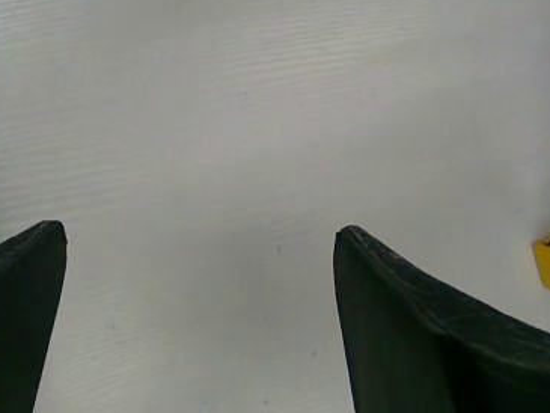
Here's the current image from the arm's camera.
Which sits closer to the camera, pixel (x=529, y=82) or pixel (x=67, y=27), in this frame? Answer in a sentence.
The closer one is pixel (x=67, y=27).
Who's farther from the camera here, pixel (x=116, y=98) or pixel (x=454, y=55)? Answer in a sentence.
Pixel (x=454, y=55) is the farther one.
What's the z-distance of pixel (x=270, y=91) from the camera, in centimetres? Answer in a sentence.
The camera is 31.8 cm from pixel (x=270, y=91).
